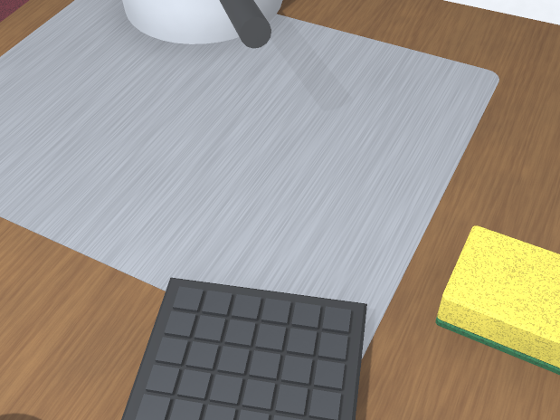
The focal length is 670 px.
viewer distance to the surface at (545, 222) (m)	0.487
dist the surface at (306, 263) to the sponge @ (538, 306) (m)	0.151
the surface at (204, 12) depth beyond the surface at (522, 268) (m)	0.199
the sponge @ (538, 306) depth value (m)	0.401
